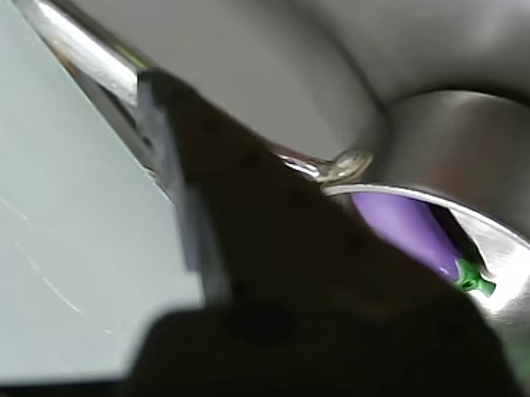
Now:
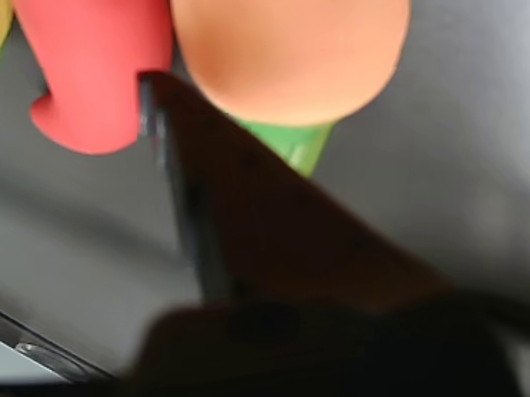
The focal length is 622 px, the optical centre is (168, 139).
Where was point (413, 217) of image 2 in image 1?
[528, 9]
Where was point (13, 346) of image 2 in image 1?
[137, 155]
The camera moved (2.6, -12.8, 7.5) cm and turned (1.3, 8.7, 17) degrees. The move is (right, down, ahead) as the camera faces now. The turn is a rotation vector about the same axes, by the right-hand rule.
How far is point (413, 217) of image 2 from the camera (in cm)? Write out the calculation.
In image 1: (528, 9)
Lens distortion: too large to triangulate
Estimated depth ~ 20.2 cm
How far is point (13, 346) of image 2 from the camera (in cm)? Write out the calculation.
In image 1: (137, 155)
Lens distortion: too large to triangulate
Estimated depth ~ 48.9 cm
